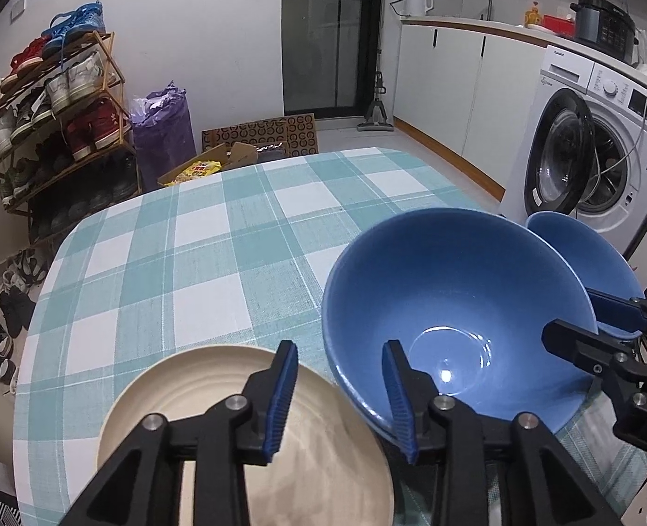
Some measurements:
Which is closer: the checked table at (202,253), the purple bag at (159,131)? The checked table.
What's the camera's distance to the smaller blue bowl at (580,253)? 23.4 centimetres.
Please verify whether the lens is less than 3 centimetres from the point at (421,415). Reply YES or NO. NO.
